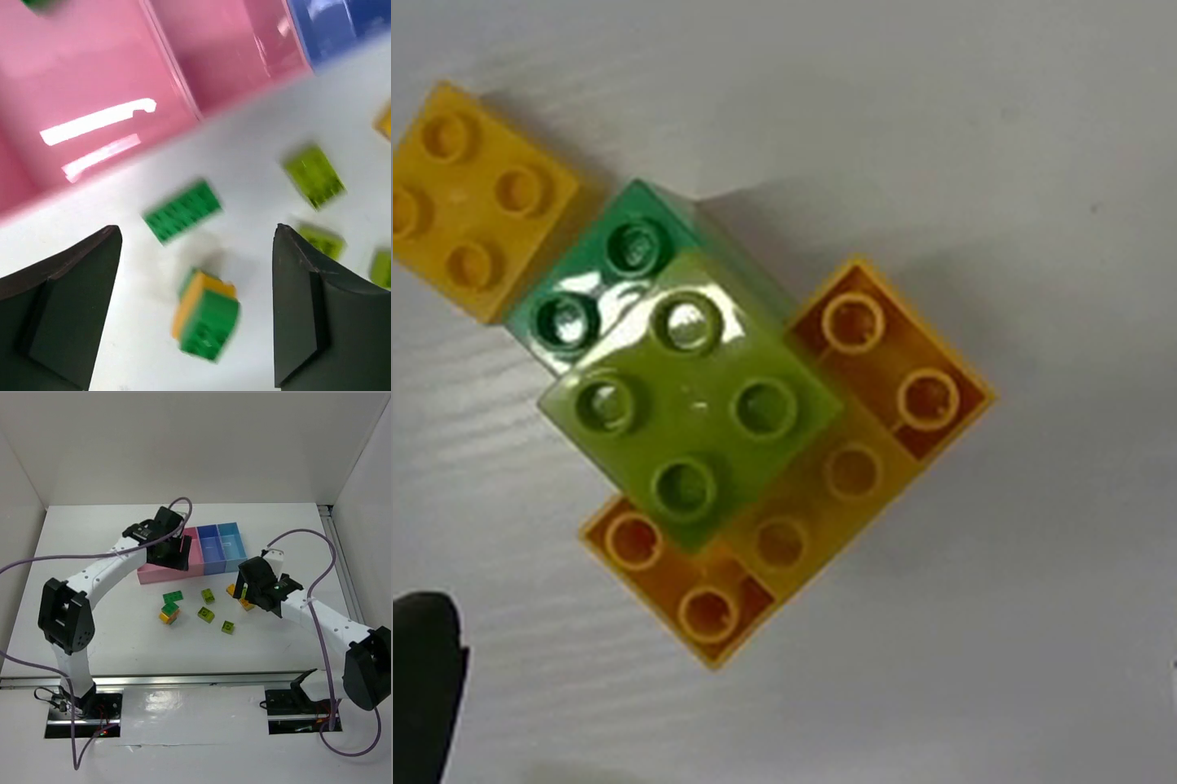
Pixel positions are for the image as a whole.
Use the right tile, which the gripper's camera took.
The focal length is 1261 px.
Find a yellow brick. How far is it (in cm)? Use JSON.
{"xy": [468, 196], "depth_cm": 22.2}
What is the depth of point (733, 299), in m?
0.175
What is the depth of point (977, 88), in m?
0.232
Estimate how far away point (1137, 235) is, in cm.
23.3
